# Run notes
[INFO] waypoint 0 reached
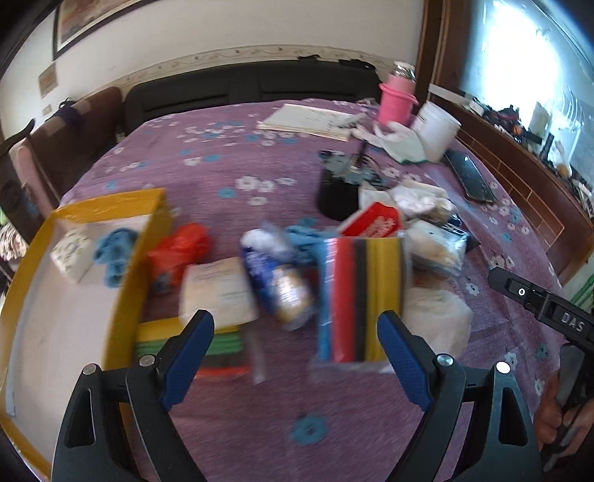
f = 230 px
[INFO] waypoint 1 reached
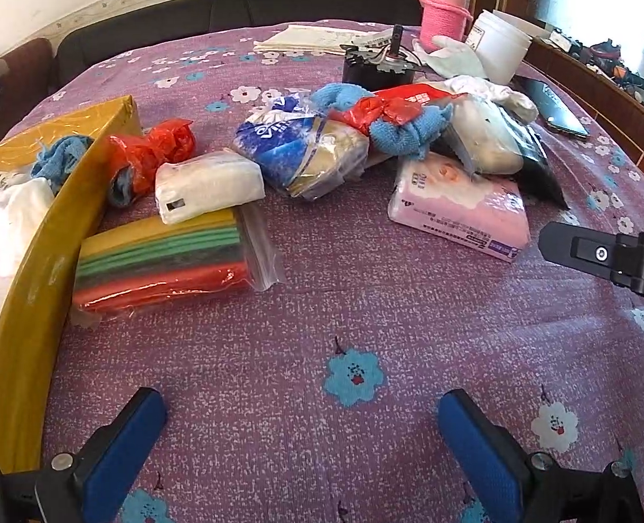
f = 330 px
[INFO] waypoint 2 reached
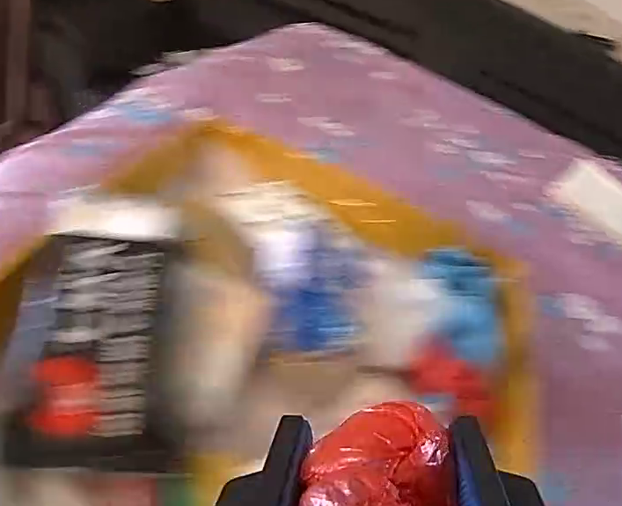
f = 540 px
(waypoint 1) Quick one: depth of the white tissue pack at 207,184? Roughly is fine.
~0.13 m.
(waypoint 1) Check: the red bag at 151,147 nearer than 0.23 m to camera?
Yes.
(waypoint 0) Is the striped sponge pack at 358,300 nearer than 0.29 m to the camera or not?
Yes.
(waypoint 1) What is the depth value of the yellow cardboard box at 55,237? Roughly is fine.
~0.12 m.
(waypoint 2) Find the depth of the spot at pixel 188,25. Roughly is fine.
~1.53 m.
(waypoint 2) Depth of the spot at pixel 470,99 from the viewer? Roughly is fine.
~0.76 m.
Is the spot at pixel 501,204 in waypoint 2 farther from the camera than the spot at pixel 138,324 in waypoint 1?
Yes.
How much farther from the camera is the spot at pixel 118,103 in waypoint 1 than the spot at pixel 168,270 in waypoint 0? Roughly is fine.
0.05 m.
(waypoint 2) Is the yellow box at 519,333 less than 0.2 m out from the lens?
No.
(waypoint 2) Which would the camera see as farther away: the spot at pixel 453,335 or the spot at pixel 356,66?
The spot at pixel 356,66.
